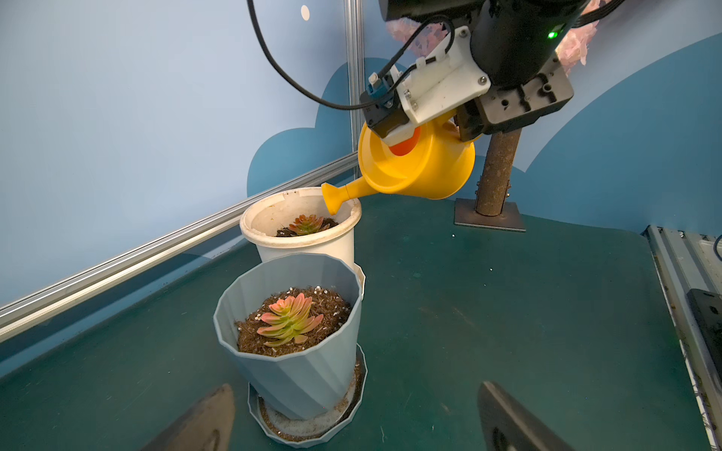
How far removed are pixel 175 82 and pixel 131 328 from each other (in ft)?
1.199

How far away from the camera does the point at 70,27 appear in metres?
0.312

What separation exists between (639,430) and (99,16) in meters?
0.767

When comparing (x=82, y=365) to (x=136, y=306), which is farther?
(x=136, y=306)

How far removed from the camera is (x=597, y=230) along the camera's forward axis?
53.6 centimetres

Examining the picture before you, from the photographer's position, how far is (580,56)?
1.293 ft

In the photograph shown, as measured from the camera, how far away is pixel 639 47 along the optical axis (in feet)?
1.433

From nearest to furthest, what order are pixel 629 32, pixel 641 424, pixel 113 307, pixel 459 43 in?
pixel 459 43 < pixel 641 424 < pixel 113 307 < pixel 629 32

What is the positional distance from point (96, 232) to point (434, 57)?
498 millimetres

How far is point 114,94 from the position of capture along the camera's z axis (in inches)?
14.02

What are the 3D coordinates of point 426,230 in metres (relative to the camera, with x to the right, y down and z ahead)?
(0.154, -0.025, 0.555)

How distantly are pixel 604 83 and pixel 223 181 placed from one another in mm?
750

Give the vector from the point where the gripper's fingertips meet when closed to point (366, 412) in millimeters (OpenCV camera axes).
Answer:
(10, 119, 177)

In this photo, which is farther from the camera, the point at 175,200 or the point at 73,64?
the point at 175,200

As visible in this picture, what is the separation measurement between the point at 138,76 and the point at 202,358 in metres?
0.391

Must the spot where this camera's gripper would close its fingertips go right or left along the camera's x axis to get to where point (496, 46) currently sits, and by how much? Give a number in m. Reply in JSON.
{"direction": "right", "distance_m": 0.092}

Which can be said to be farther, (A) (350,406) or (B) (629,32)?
(B) (629,32)

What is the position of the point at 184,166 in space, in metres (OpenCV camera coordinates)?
(-0.302, -0.128, 0.444)

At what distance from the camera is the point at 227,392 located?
88mm

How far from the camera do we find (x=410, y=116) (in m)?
0.202

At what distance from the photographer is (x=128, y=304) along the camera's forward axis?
42.5cm

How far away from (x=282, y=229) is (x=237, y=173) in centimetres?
21.1

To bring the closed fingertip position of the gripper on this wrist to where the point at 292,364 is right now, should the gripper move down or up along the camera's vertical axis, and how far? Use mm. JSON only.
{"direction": "down", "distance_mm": 32}

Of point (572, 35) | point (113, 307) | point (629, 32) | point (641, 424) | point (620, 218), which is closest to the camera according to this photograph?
point (641, 424)

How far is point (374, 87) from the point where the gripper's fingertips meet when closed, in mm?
191

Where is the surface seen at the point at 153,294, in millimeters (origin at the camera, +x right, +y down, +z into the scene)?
(-353, 81, 438)

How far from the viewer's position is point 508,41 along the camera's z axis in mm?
159
